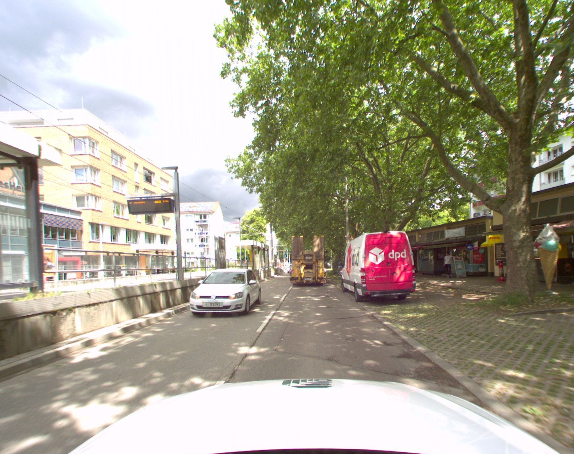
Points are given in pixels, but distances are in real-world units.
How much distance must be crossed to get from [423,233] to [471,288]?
625 inches

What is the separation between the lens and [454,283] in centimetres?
1567

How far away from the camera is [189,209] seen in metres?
75.2

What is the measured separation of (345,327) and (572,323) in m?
4.74

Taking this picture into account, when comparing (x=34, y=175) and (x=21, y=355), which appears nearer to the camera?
(x=21, y=355)

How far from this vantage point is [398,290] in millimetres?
10323

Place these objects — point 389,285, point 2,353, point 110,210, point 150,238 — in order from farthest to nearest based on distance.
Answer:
1. point 150,238
2. point 110,210
3. point 389,285
4. point 2,353

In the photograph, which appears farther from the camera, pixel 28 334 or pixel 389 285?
pixel 389 285

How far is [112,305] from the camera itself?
7337mm

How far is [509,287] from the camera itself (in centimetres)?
854

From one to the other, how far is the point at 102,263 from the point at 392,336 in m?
23.2

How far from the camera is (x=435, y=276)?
21.9 metres

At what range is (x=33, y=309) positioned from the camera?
5.31 metres

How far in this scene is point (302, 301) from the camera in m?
12.5

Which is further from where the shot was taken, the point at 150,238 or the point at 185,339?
the point at 150,238

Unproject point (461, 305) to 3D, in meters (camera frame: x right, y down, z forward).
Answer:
(5.36, 2.36, 8.85)

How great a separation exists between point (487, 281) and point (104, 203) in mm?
34926

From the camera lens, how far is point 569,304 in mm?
7467

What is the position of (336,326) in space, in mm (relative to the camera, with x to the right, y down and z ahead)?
(1201, 2376, 7079)

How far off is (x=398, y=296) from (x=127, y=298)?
9494 millimetres

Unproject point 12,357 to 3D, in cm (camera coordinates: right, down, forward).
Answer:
(-427, 202, 481)

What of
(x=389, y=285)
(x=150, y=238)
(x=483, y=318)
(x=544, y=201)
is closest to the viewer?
(x=483, y=318)

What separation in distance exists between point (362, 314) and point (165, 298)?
636 centimetres
